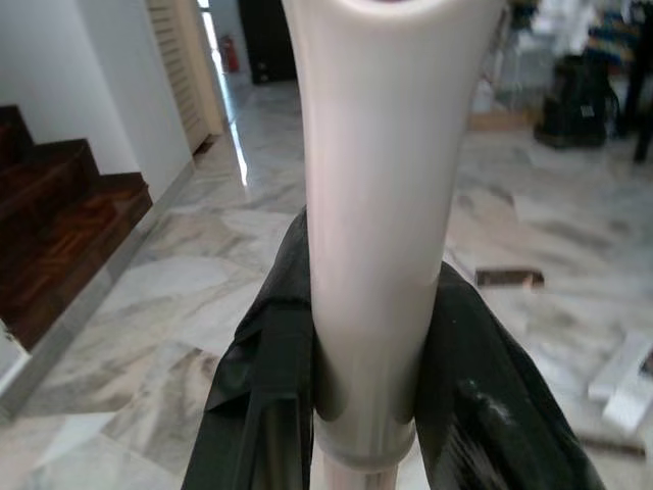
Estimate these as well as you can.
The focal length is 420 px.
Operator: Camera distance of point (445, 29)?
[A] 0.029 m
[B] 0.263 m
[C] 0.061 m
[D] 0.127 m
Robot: C
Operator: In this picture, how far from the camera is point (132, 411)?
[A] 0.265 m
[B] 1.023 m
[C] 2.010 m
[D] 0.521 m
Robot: B
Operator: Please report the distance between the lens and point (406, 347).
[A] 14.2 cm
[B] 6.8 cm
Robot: B
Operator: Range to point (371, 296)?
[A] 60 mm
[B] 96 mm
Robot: A
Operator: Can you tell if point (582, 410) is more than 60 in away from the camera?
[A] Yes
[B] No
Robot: B
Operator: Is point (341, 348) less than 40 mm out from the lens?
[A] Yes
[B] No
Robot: B
